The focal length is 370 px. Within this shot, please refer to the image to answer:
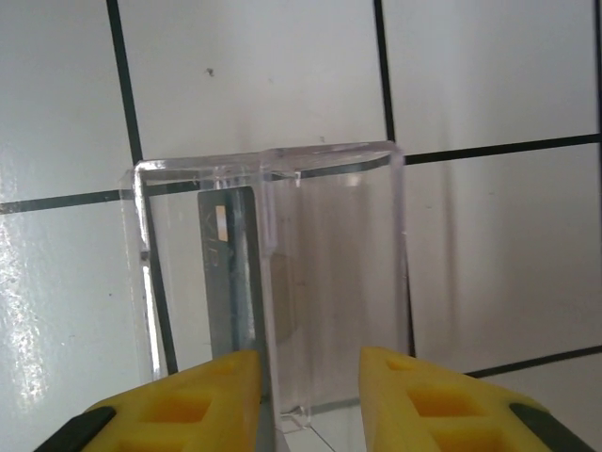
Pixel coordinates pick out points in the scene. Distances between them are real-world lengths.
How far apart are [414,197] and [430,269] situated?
32 millimetres

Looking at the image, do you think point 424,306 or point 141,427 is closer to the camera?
point 141,427

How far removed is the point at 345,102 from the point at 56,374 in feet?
0.508

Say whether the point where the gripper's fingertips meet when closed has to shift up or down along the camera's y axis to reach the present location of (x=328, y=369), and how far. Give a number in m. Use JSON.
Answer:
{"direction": "down", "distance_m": 0.024}

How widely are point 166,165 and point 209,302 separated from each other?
0.055 metres

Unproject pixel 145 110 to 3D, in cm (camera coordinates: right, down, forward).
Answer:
(-5.8, -4.4, 13.8)

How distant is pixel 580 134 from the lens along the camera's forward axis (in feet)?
0.540

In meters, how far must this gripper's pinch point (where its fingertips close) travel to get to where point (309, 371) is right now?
0.064

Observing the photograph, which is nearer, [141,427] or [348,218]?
[141,427]

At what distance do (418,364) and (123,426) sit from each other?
0.184ft

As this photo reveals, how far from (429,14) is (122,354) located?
18.3cm

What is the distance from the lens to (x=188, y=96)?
14.0 centimetres

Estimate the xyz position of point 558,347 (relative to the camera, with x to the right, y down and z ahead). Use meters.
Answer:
(0.121, 0.055, 0.173)

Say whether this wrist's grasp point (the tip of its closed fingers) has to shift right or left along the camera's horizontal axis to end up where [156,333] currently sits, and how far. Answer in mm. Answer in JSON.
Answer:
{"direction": "left", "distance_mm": 59}

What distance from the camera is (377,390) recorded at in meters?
0.070

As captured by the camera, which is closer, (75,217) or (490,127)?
(75,217)

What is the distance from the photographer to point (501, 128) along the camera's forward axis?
0.159 metres

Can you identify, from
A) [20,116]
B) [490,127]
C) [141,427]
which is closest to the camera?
[141,427]

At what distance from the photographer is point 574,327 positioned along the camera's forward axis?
0.173m

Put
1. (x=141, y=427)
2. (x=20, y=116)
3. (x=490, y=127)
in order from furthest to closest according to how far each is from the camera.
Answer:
(x=490, y=127) > (x=20, y=116) > (x=141, y=427)

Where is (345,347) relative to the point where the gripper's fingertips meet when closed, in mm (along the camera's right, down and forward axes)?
(17, 15, 62)

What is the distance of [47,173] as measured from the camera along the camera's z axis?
0.135 m

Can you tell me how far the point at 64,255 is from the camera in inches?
5.44

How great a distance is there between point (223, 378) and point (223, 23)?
0.126 meters

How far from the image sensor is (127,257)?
14.2 cm

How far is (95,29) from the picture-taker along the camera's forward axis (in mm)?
133

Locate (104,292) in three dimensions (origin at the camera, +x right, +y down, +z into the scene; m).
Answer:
(-0.075, 0.024, 0.142)
